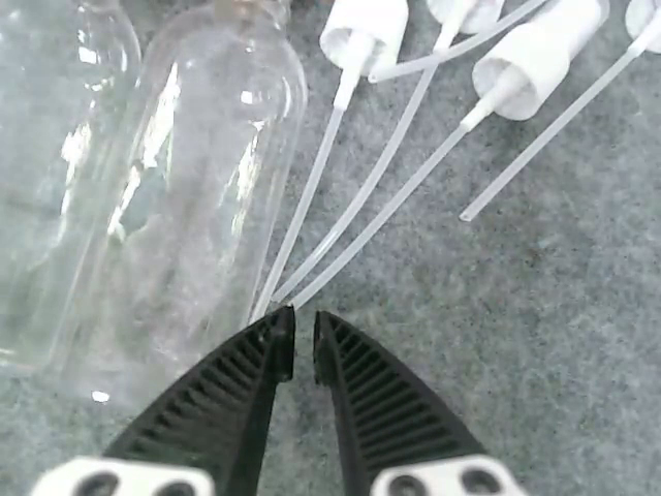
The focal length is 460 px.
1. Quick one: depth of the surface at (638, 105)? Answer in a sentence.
The z-distance from the camera to the surface at (638, 105) is 15.3 centimeters.
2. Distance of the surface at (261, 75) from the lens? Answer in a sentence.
The surface at (261, 75) lies at roughly 14.3 centimeters from the camera.
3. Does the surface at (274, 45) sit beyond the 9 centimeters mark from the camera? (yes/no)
yes
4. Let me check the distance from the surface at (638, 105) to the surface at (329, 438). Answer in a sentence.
The Euclidean distance from the surface at (638, 105) to the surface at (329, 438) measures 14.4 centimeters.
